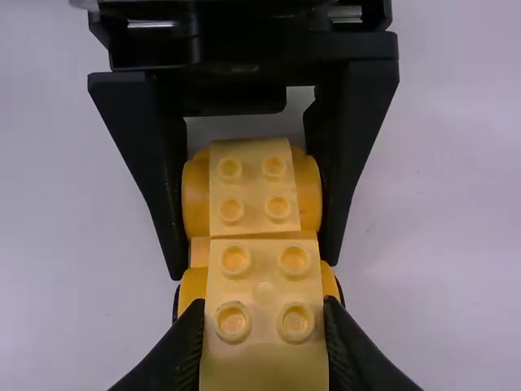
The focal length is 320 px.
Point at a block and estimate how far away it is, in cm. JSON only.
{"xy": [264, 342], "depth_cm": 8.0}
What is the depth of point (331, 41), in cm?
10.1
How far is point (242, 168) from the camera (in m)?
0.116
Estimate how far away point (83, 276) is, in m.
0.142
